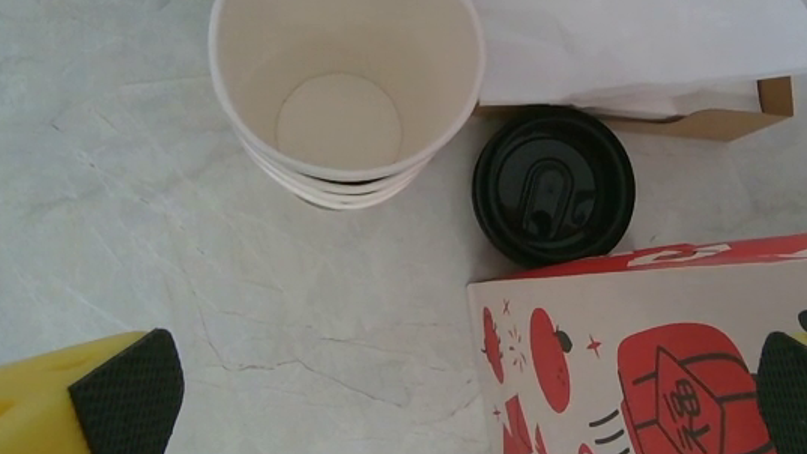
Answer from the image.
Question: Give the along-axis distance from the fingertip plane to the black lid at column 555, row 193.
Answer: 22.5 cm

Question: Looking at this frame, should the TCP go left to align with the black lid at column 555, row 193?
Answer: no

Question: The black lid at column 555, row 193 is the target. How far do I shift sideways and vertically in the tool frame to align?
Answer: 5.2 cm to the right / 10.3 cm down

